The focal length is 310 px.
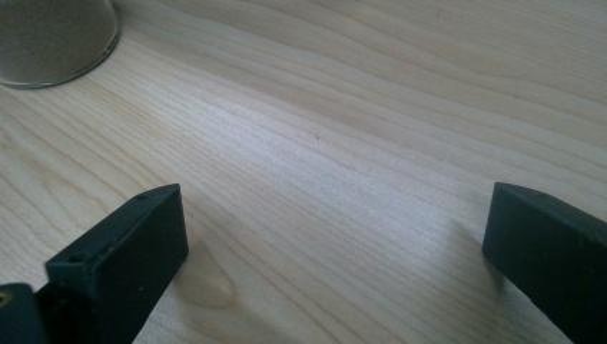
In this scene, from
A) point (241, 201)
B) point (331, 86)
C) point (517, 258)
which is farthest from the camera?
point (331, 86)

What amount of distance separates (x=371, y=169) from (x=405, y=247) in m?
0.024

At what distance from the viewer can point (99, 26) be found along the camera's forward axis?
0.355ft

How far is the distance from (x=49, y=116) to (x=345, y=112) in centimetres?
9.8

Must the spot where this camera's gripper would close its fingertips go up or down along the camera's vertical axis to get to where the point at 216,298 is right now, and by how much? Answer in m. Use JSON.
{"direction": "down", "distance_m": 0.024}

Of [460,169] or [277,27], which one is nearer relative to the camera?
[460,169]

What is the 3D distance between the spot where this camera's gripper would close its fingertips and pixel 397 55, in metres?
0.057

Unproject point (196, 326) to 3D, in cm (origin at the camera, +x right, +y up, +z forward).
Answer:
(-2.5, -3.6, 7.3)

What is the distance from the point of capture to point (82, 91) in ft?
0.354

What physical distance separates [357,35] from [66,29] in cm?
9.9

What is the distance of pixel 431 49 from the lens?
4.61 inches

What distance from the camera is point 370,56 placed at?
11.5 centimetres

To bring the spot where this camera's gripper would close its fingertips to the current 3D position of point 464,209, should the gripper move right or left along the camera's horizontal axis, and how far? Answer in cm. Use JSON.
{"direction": "right", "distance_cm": 3.6}

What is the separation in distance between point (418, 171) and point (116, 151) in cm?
9.2

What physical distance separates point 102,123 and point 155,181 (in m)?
0.030

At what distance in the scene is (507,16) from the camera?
0.126 metres

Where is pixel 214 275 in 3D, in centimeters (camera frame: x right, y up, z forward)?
(-2.2, -2.6, 7.8)

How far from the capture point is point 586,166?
0.303 feet

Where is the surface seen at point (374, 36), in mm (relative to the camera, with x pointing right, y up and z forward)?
(28, 53, 120)

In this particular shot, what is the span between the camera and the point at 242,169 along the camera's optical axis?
93mm

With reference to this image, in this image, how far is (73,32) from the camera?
0.101m

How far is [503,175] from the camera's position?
9.1cm

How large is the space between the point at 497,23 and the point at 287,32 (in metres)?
0.084

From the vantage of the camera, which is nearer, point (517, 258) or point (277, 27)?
point (517, 258)

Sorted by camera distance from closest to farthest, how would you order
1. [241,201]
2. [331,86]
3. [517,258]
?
1. [517,258]
2. [241,201]
3. [331,86]

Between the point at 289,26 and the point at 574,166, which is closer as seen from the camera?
the point at 574,166

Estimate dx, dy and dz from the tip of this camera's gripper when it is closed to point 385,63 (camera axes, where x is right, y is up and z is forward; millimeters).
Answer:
(21, 46, 1)
